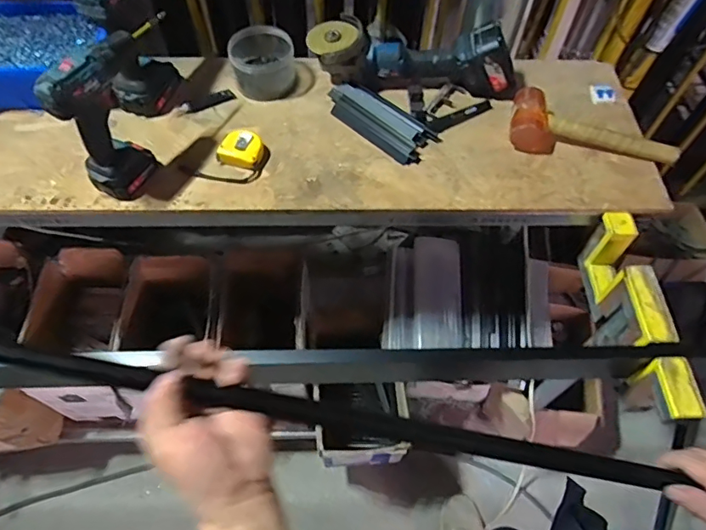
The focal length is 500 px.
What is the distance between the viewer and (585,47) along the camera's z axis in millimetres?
2122

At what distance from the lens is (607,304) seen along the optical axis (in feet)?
2.695

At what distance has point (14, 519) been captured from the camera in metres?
1.354

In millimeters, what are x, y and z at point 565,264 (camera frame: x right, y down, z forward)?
(649, -3, 1532)

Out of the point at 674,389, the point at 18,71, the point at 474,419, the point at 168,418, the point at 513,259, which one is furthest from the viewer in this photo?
the point at 474,419

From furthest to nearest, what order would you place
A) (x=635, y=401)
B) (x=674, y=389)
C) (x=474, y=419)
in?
(x=474, y=419) > (x=635, y=401) > (x=674, y=389)

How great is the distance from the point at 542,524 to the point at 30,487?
1408 mm

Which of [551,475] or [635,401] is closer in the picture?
[635,401]

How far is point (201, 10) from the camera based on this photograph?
114.4 centimetres

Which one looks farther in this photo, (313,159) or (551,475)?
(551,475)

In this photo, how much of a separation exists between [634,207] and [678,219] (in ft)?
3.609

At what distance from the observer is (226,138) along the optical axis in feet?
2.745

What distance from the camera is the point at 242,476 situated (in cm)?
38.5

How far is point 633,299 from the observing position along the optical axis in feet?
2.484

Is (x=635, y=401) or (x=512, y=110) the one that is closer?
(x=635, y=401)

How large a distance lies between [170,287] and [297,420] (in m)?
0.487

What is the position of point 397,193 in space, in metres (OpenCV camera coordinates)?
(0.072, -0.117, 0.824)

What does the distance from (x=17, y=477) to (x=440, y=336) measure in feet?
4.078

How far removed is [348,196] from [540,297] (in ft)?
2.150

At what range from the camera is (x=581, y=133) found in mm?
866

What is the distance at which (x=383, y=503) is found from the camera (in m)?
1.407

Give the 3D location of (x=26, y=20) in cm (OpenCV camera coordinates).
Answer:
(-60.3, -45.1, 93.5)

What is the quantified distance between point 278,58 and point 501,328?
75.2 centimetres
